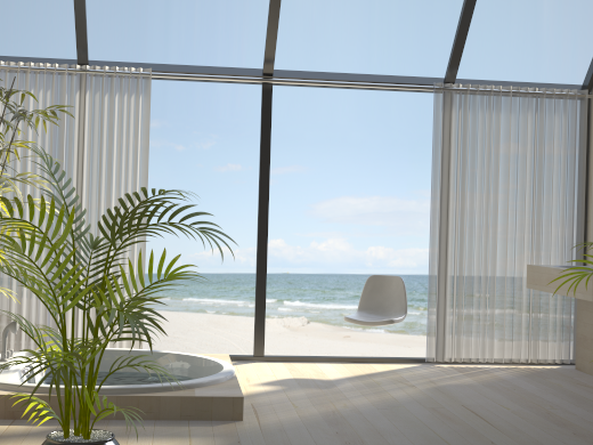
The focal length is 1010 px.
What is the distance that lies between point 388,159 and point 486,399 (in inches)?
468

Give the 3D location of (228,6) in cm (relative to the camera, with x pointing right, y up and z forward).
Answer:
(-119, 379, 1767)

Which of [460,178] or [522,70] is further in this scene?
[522,70]

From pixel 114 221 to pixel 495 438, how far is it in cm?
232

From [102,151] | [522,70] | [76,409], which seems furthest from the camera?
[522,70]

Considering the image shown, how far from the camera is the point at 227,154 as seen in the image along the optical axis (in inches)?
696

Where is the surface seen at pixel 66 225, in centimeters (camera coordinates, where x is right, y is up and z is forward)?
(-81, -1, 357)

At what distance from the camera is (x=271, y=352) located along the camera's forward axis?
700 inches

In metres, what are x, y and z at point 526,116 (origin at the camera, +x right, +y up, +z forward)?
(1.73, 0.79, 7.55)

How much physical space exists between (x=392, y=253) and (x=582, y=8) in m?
5.35

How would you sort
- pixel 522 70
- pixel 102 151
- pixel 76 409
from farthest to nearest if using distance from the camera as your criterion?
pixel 522 70, pixel 102 151, pixel 76 409

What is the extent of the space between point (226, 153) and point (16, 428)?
42.5 ft

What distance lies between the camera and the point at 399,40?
17.7 metres

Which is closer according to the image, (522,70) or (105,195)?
(105,195)

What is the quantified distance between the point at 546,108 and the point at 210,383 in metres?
3.58

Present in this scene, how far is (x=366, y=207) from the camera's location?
17783 millimetres

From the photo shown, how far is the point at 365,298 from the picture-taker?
23.8 feet

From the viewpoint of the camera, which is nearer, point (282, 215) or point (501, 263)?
point (501, 263)

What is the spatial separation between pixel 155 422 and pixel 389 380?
81.9 inches

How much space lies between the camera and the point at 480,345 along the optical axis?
7.56 m

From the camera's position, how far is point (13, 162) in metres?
7.17

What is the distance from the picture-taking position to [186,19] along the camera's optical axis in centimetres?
1753

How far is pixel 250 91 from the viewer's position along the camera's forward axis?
17.7 m
